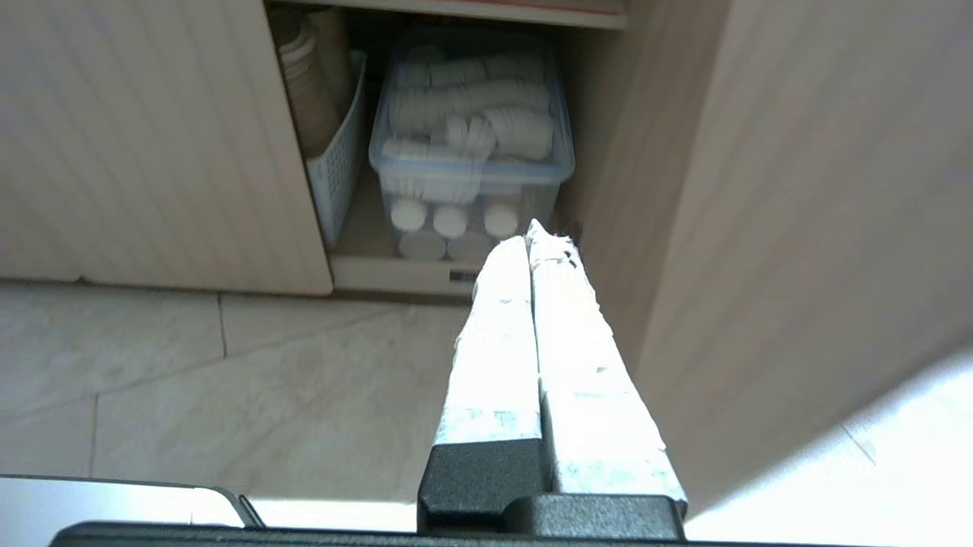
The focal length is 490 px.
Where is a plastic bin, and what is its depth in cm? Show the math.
Location: (471, 149)
Edges: (369, 145), (572, 145)
Apparent span = 572 − 369 = 203 px
Real span ≈ 30.5 cm
Depth = focal length × real span / apparent span = 490 × 30.5 / 203 = 73.6 cm
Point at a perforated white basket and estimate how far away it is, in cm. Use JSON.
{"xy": [336, 165], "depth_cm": 79.7}
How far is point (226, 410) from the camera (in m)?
0.759
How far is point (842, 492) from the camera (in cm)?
75.2
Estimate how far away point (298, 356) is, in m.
0.831
